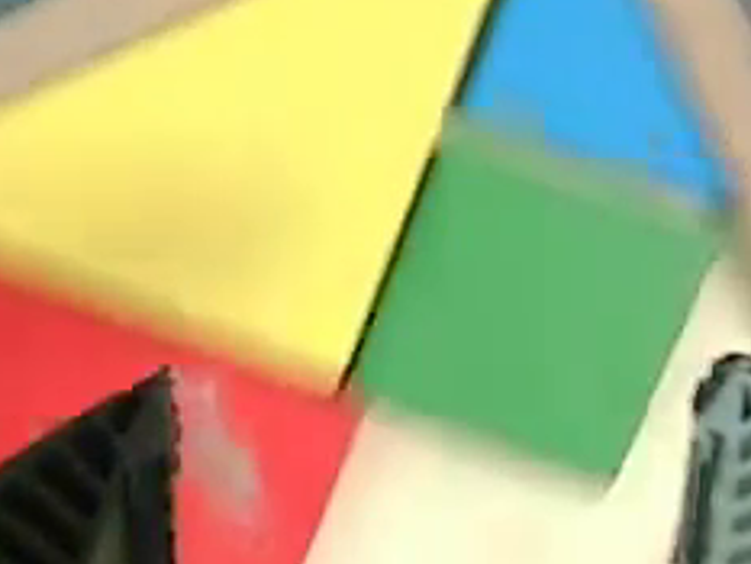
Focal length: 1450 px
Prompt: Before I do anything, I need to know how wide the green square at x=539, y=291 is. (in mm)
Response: 35 millimetres

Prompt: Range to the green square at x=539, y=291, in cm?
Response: 17.7 centimetres

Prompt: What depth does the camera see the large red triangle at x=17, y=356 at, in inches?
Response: 7.3 inches

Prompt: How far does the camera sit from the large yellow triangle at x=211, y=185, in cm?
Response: 17.8 centimetres

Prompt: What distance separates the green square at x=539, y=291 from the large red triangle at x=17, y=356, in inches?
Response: 2.6 inches

